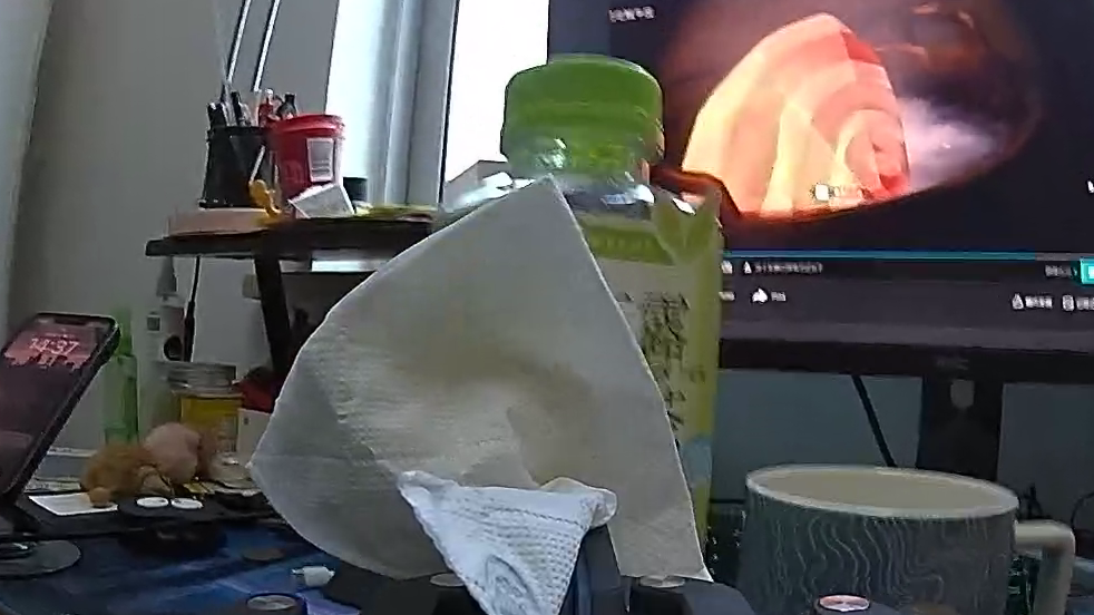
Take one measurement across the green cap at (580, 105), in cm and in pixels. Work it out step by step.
Actual size ≈ 3.6 cm
Edges: (505, 105), (662, 107)
Apparent size = √((662 − 505)² + (107 − 105)²) = 157 px
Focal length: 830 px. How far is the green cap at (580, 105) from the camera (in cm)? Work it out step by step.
Distance from the camera = focal length × actual size / apparent size = 830 × 3.6 / 157 = 19.0 cm
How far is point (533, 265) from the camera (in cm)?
11.9
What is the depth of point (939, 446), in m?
0.551
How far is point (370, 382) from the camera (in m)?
0.113
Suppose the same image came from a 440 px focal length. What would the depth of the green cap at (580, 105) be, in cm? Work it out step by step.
Distance from the camera = focal length × actual size / apparent size = 440 × 3.6 / 157 = 10.1 cm
